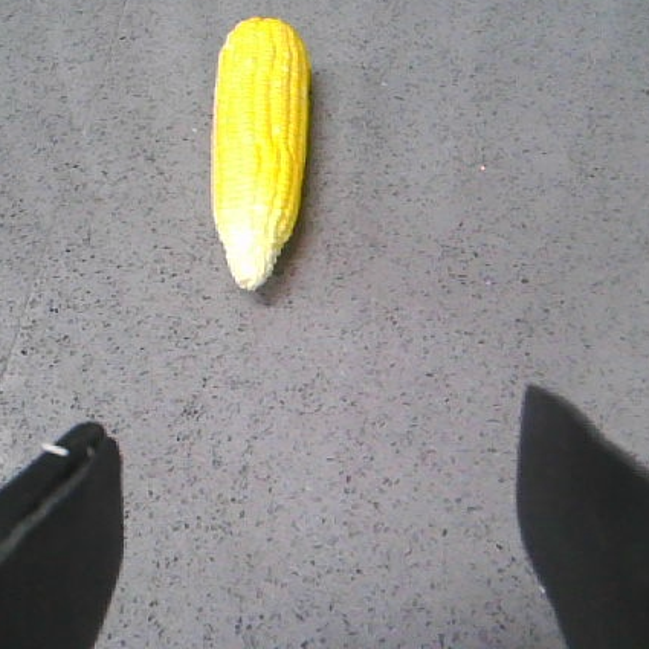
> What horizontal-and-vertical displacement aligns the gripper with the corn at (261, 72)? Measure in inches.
1.2 inches left, then 1.1 inches up
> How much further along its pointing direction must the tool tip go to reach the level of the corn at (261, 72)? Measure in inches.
12.1 inches
